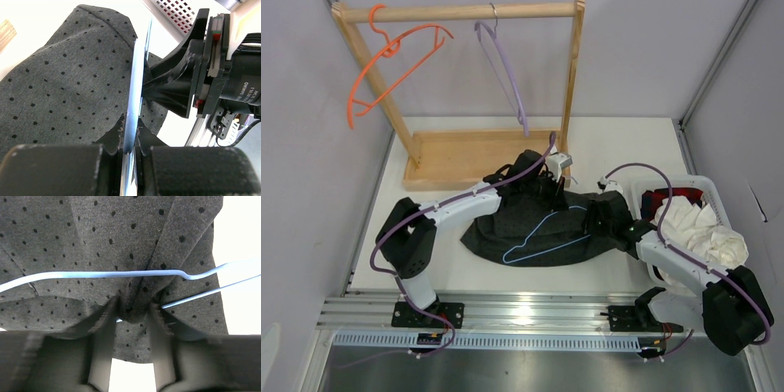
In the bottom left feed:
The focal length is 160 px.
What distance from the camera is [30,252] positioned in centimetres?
19.1

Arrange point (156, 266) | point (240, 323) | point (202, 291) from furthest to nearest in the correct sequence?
point (240, 323), point (202, 291), point (156, 266)

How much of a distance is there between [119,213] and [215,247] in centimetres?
12.5

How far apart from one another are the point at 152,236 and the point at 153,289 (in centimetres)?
4.5

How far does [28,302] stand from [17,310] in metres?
0.018

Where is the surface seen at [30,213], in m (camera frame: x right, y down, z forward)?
(-0.113, -0.089, 0.172)

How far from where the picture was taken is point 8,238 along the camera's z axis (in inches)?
7.19

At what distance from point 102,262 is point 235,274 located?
156mm

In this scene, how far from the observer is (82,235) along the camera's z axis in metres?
0.164

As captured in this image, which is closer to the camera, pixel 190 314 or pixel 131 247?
pixel 131 247

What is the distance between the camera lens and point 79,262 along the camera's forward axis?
188 mm

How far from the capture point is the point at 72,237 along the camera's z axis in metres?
0.184

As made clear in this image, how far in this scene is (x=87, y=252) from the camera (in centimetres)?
16.8

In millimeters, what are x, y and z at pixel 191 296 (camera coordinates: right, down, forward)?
(59, 2, 166)

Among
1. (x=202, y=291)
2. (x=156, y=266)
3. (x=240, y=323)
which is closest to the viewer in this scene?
(x=156, y=266)

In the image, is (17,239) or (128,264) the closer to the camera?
(128,264)

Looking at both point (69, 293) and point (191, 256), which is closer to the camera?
point (191, 256)

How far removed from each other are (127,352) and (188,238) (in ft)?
0.528

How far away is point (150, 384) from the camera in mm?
240

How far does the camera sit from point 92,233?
15.7 cm

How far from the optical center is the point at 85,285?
18.4cm

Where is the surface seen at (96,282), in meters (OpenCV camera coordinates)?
(-0.040, -0.013, 0.172)

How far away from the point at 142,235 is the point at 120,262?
0.031 meters
